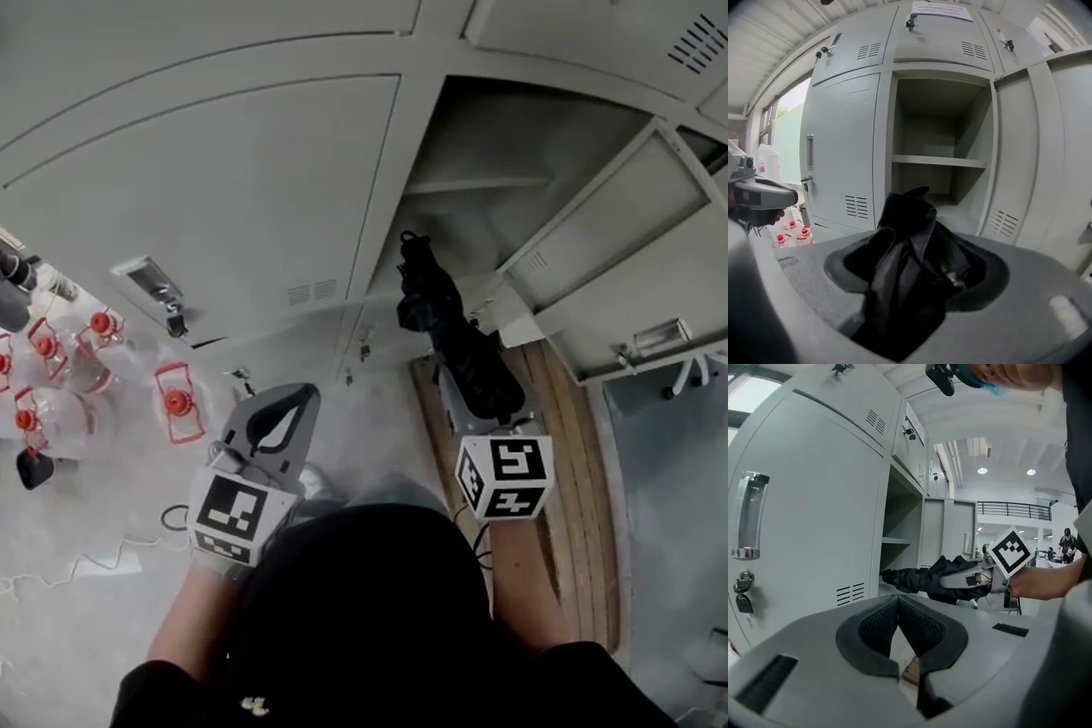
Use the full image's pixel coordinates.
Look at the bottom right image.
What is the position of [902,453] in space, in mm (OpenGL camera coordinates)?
(-17, 301, -286)

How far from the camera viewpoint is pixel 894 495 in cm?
54.8

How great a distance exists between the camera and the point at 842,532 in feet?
0.551

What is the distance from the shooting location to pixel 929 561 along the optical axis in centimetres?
49.1

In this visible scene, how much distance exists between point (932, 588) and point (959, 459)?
515.1 centimetres

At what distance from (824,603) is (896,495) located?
55.1cm

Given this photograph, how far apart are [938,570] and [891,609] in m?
0.179

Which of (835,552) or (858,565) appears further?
(858,565)

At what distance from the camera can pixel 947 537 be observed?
0.472 m

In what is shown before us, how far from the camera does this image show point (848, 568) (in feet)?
0.599

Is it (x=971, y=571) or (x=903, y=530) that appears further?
(x=903, y=530)

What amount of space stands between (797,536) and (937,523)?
478 millimetres

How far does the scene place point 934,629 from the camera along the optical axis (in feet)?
0.213

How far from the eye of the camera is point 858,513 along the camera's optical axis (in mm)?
193

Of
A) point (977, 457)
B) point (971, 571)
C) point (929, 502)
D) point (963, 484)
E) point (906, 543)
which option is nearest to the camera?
point (971, 571)

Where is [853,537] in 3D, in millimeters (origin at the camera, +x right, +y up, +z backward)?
(-109, 16, -189)

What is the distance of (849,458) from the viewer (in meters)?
0.152
